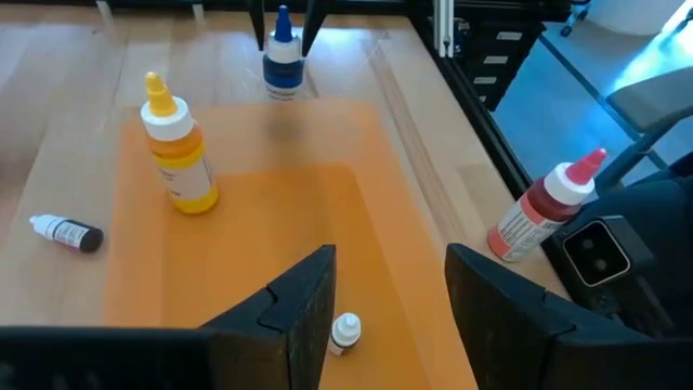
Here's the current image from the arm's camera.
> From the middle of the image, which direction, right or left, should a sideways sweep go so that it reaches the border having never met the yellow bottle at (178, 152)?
right
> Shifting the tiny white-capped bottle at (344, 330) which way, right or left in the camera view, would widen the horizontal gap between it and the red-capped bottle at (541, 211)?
left
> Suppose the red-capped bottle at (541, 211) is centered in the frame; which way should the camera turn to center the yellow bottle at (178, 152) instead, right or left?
left
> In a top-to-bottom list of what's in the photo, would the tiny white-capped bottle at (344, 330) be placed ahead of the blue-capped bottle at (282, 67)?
no
